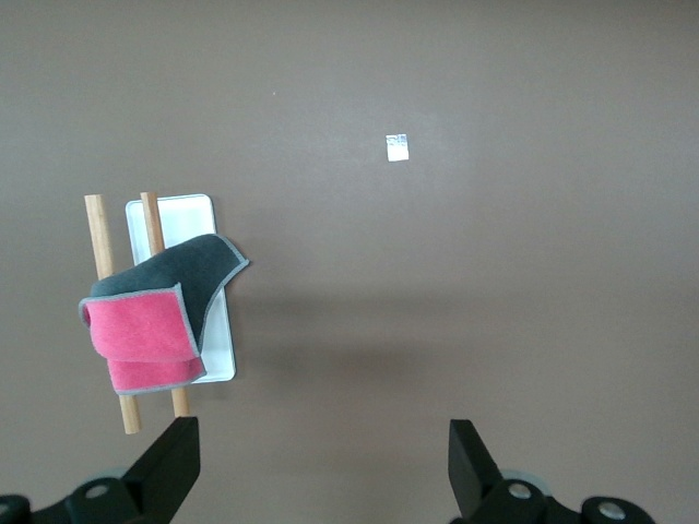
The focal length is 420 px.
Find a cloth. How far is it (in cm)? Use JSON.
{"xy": [144, 313], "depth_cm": 40.6}
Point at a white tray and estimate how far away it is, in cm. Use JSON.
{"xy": [186, 215], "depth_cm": 52.0}
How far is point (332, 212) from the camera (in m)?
0.522
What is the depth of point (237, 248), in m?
0.530
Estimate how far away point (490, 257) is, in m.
0.526
